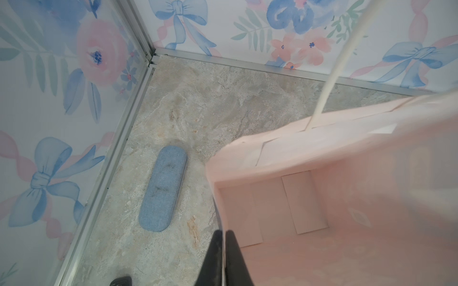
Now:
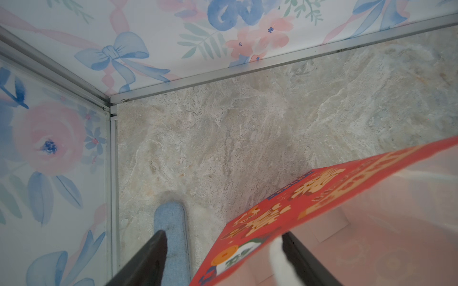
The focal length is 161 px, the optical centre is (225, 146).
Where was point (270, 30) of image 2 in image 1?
[311, 45]
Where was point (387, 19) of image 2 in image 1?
[408, 78]
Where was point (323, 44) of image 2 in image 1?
[349, 78]
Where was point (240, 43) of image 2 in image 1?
[282, 46]
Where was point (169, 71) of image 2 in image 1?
[215, 46]
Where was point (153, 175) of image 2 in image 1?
[169, 122]
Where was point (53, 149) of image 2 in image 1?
[98, 61]
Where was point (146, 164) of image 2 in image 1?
[167, 111]
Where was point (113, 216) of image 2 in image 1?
[119, 144]
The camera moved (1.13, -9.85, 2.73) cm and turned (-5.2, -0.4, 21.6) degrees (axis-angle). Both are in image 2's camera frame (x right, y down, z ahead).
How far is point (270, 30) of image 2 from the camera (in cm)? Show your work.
Same point in image 1: (311, 45)
Lens distortion: small, but non-square pixels can throw off triangulation
Depth by eye ~ 34.1 cm
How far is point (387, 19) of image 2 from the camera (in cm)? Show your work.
Same point in image 1: (408, 78)
Lens distortion: small, but non-square pixels can throw off triangulation
Depth by eye ~ 36.7 cm
